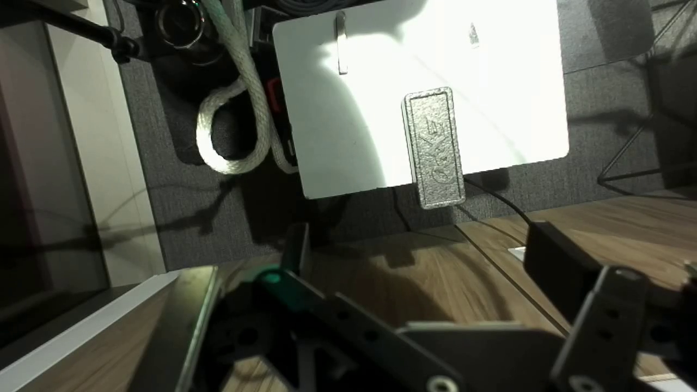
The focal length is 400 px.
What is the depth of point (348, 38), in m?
0.436
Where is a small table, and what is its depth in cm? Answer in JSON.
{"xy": [337, 130], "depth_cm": 45.0}
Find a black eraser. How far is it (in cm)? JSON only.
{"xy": [435, 150], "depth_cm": 44.1}
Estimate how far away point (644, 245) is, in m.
0.872
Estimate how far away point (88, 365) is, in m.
0.761
